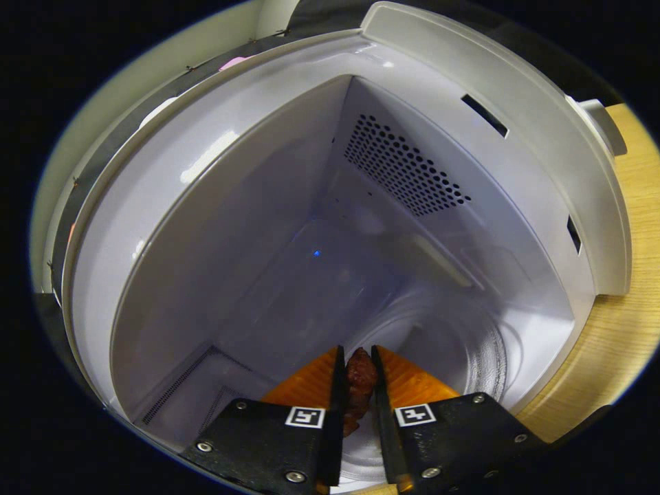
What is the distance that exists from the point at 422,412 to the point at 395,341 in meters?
0.167

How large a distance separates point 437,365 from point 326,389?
0.111m

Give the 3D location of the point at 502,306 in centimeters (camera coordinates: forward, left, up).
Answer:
(11.7, -12.5, -4.9)

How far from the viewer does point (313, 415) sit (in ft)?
0.193

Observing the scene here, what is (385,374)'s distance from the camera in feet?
0.306

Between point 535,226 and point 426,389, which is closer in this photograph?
point 535,226

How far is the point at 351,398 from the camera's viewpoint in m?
0.082

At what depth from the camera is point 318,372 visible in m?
0.096

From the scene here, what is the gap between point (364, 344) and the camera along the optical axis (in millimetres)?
249

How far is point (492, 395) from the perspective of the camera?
0.077 metres

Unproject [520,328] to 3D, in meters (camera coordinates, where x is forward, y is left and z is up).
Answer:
(0.095, -0.126, -0.062)

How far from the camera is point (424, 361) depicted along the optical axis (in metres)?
0.154

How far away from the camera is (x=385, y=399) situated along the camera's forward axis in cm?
7.3

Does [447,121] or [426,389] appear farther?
[426,389]

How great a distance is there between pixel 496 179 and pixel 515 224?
0.93 inches

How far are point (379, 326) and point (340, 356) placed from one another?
0.157m

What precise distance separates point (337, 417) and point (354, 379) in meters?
0.032

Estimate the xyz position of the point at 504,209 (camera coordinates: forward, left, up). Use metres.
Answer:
(0.059, -0.062, 0.016)

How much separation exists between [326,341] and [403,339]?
112 mm

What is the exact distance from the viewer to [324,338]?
26.9 cm
